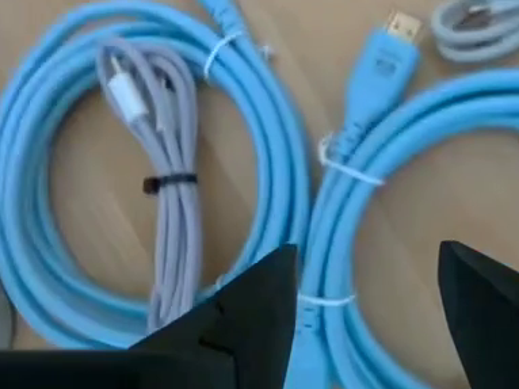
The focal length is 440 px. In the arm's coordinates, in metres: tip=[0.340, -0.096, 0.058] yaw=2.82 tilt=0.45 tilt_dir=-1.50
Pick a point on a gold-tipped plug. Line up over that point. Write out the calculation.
Gold-tipped plug: at (401, 27)
Spot straight below the gripper: (382, 243)
Gap right in the image ≈ 0.008 m
Gap up in the image ≈ 0.083 m
Image right, in the arm's axes = (cos(yaw), sin(yaw)) = (cos(2.82), sin(2.82)) = (-0.949, 0.316)
Image up, in the arm's axes = (-sin(yaw), cos(yaw)) = (-0.316, -0.949)
Move = gap right × image right + gap up × image up = 0.008 × (-0.949, 0.316) + 0.083 × (-0.316, -0.949) = (-0.034, -0.076) m
Goal = tip + move = (0.340, -0.096) + (-0.034, -0.076) = (0.306, -0.172) m
Length of the move = √((-0.034)² + (-0.076)²) = 0.083 m
Already lined up (within 0.02 m)? 0.083 ≥ 0.02, so no
